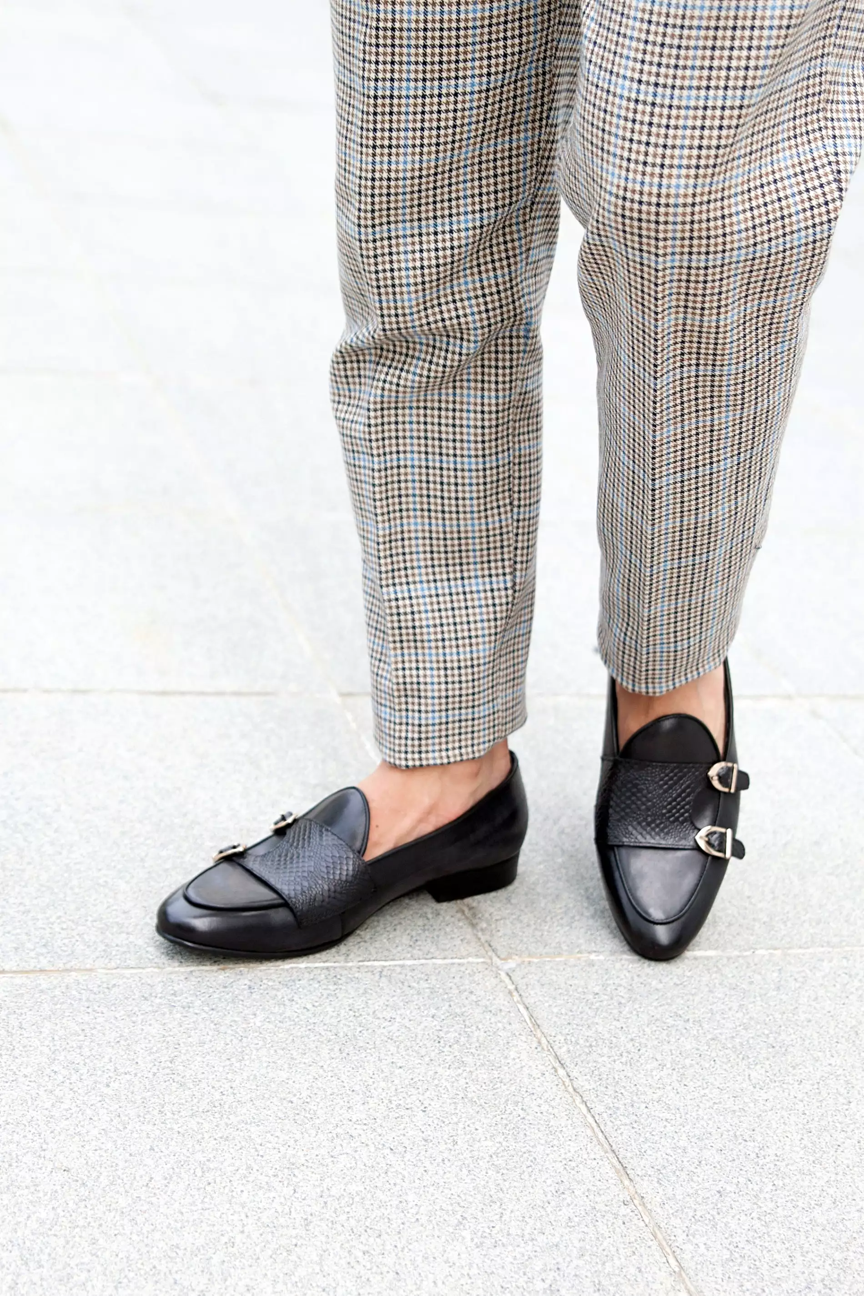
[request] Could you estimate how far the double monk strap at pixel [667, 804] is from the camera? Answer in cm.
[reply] ~141.7 centimeters
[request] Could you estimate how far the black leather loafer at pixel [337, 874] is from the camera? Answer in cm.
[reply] ~136.5 centimeters
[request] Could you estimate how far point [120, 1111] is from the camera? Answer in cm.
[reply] ~121.5 centimeters
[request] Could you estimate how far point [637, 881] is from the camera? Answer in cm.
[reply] ~140.0 centimeters
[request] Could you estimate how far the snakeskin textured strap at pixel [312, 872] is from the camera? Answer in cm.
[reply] ~136.3 centimeters
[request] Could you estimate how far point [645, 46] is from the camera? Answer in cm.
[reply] ~117.4 centimeters
